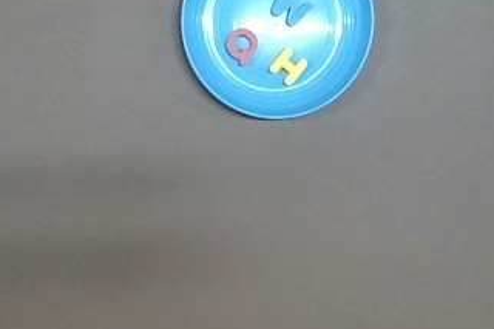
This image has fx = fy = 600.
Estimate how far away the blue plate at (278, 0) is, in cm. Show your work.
True size ≈ 19.6 cm
Opposite edges: (181, 20), (372, 20)
Size in pixels = 372 - 181 = 191 px
Distance from the camera = focal length * true size / size in pixels = 600 * 19.6 / 191 = 61.6 cm
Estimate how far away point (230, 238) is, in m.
0.659
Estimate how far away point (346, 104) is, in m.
0.643
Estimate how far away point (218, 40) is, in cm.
62.7
